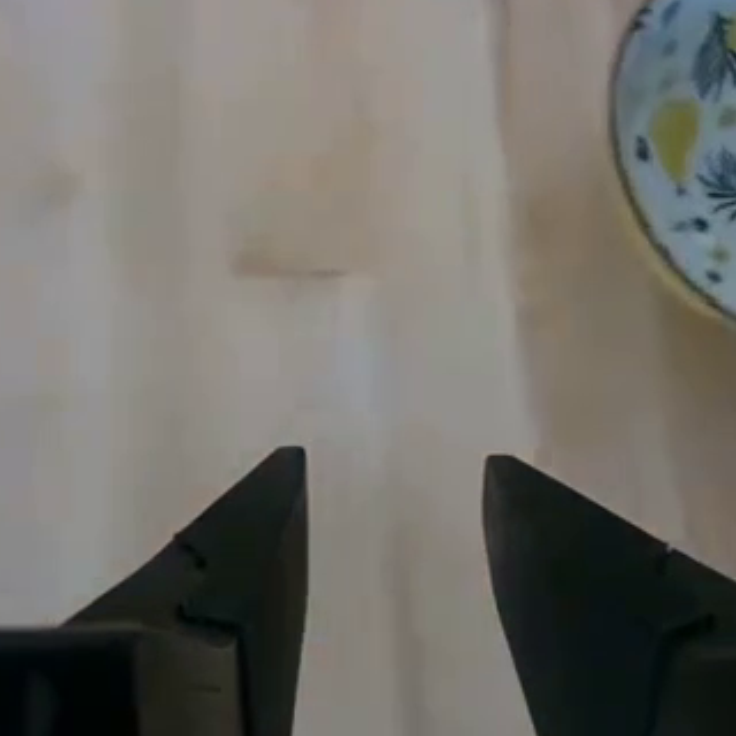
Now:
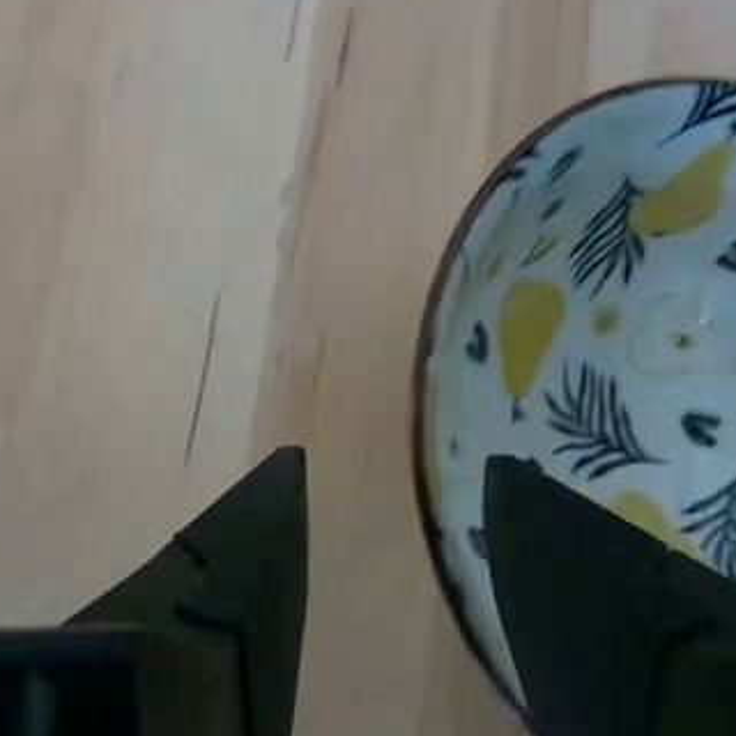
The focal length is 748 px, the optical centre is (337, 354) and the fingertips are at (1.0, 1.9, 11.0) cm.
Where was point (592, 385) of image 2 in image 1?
[730, 163]
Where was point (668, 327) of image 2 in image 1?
out of view
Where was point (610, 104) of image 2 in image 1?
out of view
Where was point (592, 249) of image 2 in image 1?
[705, 70]
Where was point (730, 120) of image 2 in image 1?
out of view
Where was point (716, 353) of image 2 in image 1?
out of view
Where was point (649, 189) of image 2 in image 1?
[734, 17]
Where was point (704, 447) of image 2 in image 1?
out of view
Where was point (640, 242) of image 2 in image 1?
out of view
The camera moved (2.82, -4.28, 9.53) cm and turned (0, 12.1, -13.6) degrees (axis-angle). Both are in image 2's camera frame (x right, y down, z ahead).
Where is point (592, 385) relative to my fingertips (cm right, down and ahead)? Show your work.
Same point in image 1: (730, 163)
Lens distortion: small
With the camera's turn undone = (730, 163) rotated by (0, -12.1, 13.6) degrees = (577, 251)
Parallax in y = 251 - 385 = -134 px
Pixels from centre = 251 - 354 = -103 px
Depth = (focal length × move down - pixels from centre × move ahead) / parallax = (748 × (-4.28) - (-103) × 9.53) / (-134) = (-3201.44 - (-981.59)) / (-134) = -2219.85 / (-134) = 16.6 cm
Right of the camera = (x - centre x) × depth / focal length = (592 - 337) × 16.6 / 748 = 5.7 cm
Down from the camera = (y - centre y) × depth / focal length = (385 - 354) × 16.6 / 748 = 0.7 cm
From the fingertips = (right, down, depth) - fingertips = (5.7, 0.7, 16.6) - (1.0, 1.9, 11.0) = (4.7, -1.2, 5.6) cm
Is that point where the fingertips would close? no
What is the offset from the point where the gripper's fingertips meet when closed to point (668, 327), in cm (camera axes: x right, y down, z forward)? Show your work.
Same point in image 1: out of view, so can't triangulate
Depth ≈ 16.7 cm
Right of the camera = (x - centre x) × depth / focal length = (668 - 337) × 16.7 / 748 = 7.4 cm
Down from the camera = (y - centre y) × depth / focal length = (327 - 354) × 16.7 / 748 = -0.6 cm
From the fingertips = (right, down, depth) - fingertips = (7.4, -0.6, 16.7) - (1.0, 1.9, 11.0) = (6.4, -2.5, 5.7) cm
Is that point where the fingertips would close? no
